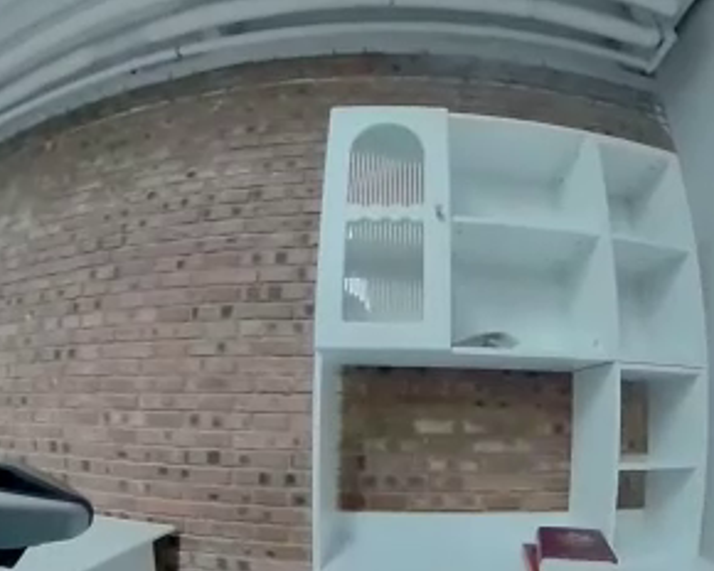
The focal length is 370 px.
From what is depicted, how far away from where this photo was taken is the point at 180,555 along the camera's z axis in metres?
0.94

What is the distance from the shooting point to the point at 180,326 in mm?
1197

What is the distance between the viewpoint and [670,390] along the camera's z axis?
2.622ft

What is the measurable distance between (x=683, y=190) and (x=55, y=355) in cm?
215.6

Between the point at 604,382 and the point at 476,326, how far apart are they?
385 mm

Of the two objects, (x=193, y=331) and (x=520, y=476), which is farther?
(x=193, y=331)

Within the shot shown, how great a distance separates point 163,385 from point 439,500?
3.165 feet

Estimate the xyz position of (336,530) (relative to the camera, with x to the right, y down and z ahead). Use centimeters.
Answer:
(-7.1, 65.1, 85.1)

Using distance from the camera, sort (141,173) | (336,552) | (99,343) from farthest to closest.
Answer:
(141,173) > (99,343) > (336,552)

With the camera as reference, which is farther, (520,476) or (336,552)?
(520,476)

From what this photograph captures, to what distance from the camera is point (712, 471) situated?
0.76 meters

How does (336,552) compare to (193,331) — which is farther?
(193,331)

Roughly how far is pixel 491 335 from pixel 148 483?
116.6 centimetres

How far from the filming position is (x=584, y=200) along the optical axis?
3.123 feet

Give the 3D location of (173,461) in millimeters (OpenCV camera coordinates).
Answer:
(-613, 528, 1050)

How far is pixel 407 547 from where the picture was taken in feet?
2.53

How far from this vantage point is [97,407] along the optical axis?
114.0 cm

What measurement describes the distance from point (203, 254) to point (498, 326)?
982 mm

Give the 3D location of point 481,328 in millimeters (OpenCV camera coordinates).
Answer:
(354, 112, 1028)

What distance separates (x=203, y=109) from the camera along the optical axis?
59.01 inches

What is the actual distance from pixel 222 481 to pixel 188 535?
0.23 metres

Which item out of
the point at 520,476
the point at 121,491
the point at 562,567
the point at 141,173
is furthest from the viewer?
the point at 141,173

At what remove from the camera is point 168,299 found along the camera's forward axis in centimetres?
123.4
